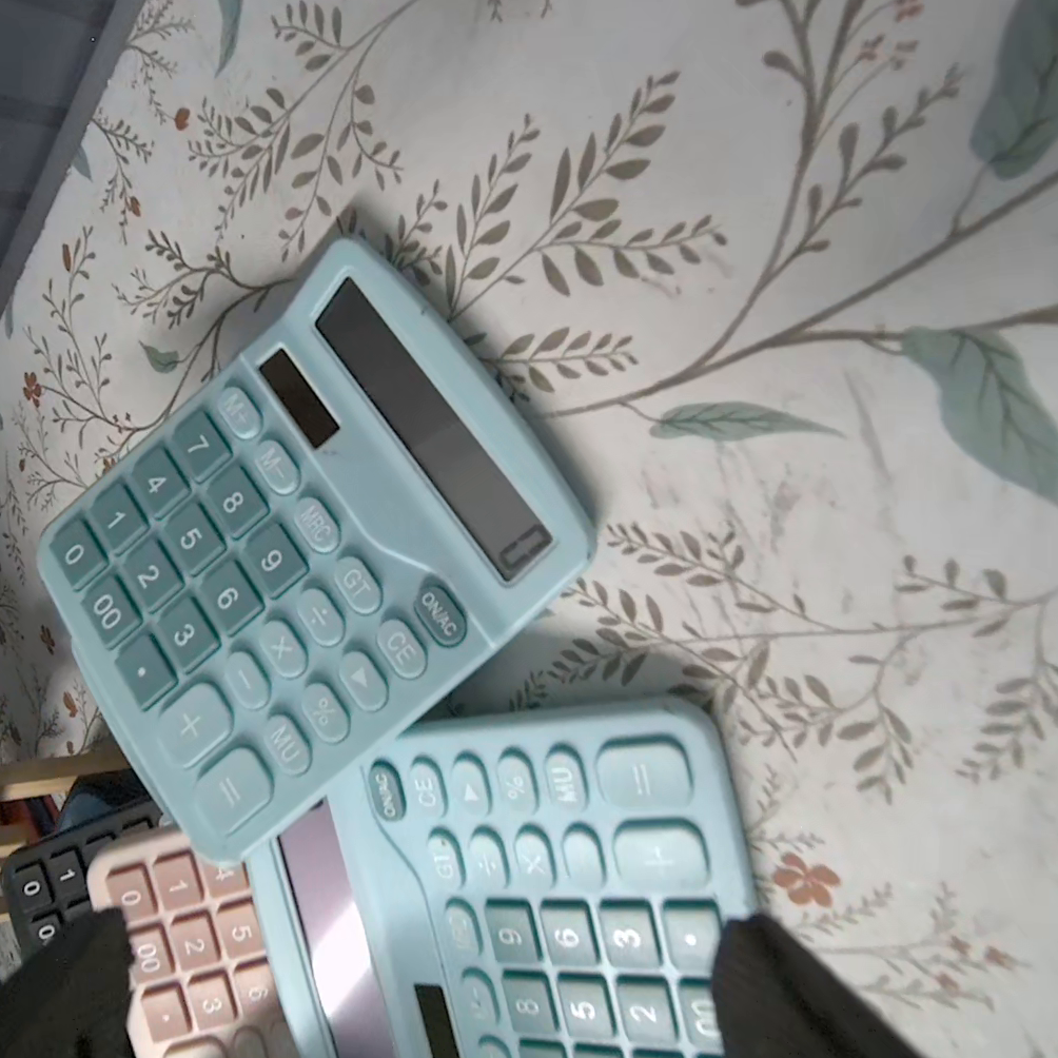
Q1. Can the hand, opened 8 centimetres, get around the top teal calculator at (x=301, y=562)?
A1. No

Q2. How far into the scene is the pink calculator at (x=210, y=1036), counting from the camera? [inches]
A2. 10.1 inches

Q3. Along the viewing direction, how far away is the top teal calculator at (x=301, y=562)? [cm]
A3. 22.0 centimetres

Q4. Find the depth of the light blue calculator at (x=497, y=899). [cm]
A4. 21.5 centimetres

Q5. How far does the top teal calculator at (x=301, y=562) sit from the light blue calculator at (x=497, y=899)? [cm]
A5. 11.3 centimetres

